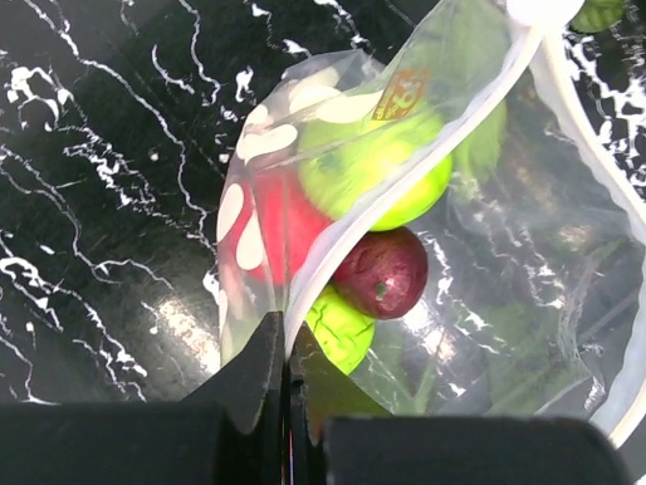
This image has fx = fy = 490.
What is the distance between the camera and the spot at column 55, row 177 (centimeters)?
33.6
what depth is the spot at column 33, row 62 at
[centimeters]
32.7
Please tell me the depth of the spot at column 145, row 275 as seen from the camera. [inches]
13.8
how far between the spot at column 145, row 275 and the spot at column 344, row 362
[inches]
6.3
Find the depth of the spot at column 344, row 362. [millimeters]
298
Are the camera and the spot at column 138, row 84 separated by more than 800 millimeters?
Nope.
